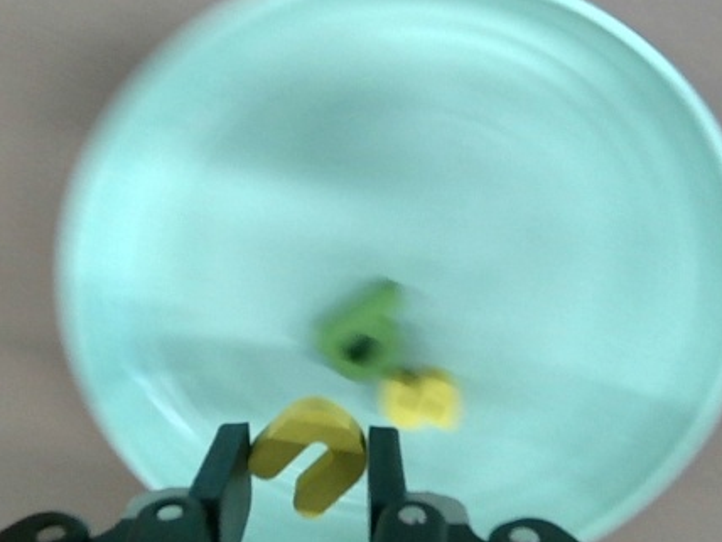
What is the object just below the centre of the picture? It is a green piece shaped like a number 6, with a hole in it.
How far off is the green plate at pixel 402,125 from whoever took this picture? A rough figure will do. 19 centimetres
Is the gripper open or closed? The gripper is closed around a curved yellow piece.
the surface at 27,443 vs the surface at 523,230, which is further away the surface at 27,443
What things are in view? Turquoise plate, green piece, two yellow pieces, dark gripper
